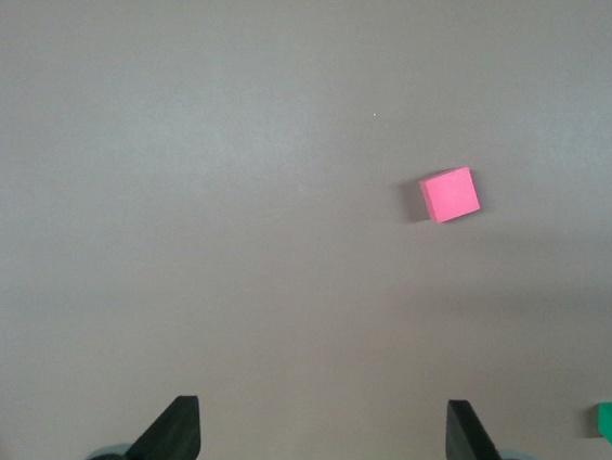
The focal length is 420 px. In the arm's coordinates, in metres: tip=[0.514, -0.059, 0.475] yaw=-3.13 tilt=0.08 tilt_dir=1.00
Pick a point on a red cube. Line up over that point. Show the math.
Red cube: pixel (450, 195)
Where the gripper would land: (358, 255)
Gap right in the picture ≈ 0.126 m
Gap up in the picture ≈ 0.087 m
Picture right, in the arm's axes = (cos(yaw), sin(yaw)) = (cos(-3.13), sin(-3.13)) = (-1.000, -0.012)
Picture up, in the arm's axes = (-sin(yaw), cos(yaw)) = (0.012, -1.000)
Move = gap right × picture right + gap up × picture up = 0.126 × (-1.000, -0.012) + 0.087 × (0.012, -1.000) = (-0.125, -0.089) m
Goal = tip + move = (0.514, -0.059) + (-0.125, -0.089) = (0.389, -0.148) m
Distance to move = √((-0.125)² + (-0.089)²) = 0.153 m
Already lined up (within 0.02 m)? 0.153 ≥ 0.02, so no
